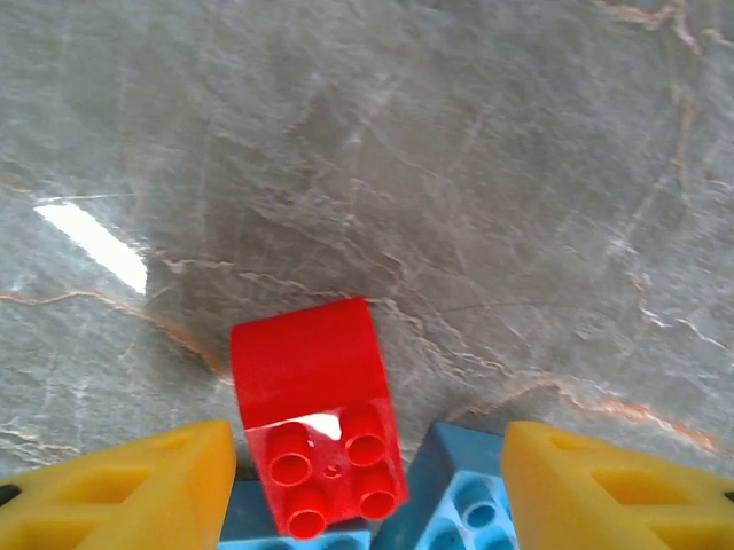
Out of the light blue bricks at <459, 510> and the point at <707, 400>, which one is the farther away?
The point at <707, 400>
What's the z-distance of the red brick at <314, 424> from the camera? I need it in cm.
Around 9.6 cm
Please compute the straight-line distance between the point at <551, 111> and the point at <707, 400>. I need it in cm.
Around 10.8 cm
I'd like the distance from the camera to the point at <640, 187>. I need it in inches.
Around 4.4 in
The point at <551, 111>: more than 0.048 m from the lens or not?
Yes
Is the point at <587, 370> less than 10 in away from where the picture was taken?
Yes
